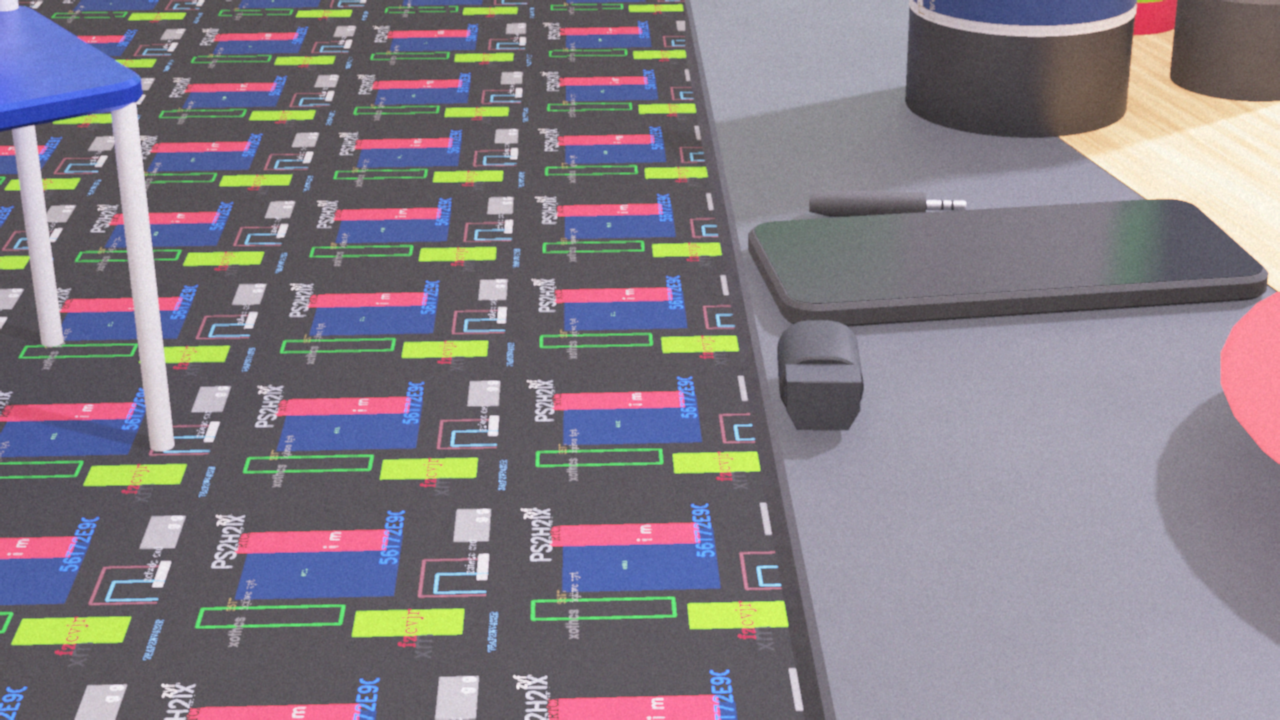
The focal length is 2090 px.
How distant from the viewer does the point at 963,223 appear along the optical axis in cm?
69.5

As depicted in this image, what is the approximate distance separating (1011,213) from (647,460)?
179.5cm

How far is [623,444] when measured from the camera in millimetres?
2526

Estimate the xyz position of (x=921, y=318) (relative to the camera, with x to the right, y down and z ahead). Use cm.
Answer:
(8.6, -1.3, 63.9)

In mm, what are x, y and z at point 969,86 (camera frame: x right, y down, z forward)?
(126, -105, 801)

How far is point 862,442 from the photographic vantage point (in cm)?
56.8

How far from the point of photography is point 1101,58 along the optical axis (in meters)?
0.80

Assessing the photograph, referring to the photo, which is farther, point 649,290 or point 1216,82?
point 649,290

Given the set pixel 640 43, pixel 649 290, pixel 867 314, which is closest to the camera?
pixel 867 314

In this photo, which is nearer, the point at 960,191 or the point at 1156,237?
the point at 1156,237

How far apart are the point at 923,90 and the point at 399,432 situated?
179.9 cm

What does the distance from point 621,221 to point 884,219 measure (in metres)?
2.53

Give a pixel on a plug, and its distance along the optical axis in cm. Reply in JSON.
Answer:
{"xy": [820, 375], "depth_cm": 56.7}

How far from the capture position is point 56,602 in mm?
2201

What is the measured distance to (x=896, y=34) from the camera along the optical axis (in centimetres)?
93.8

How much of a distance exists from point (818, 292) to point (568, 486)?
1800mm

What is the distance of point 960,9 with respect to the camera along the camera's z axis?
792 millimetres

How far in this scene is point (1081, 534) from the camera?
0.52 metres
